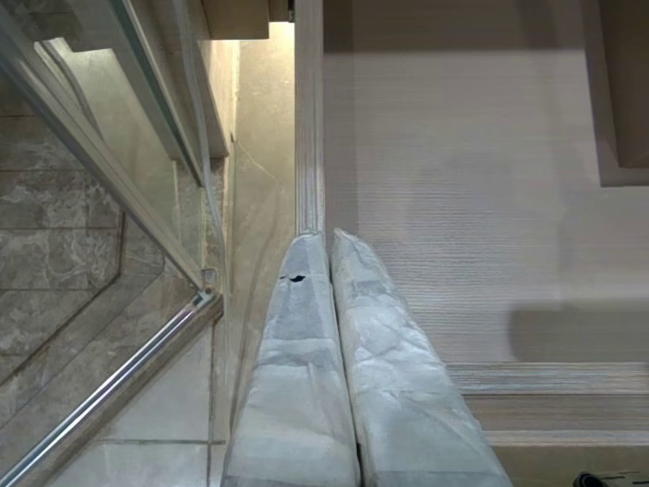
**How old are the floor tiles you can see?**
I can't tell the age of the tiles from this photo.

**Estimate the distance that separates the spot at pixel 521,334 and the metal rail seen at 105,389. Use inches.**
About 17.6 in apart.

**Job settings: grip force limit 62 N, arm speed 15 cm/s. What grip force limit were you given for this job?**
62 N

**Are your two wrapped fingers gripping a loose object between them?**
No loose object is visible between them.

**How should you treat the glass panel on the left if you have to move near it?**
Move slowly and avoid bumping it.

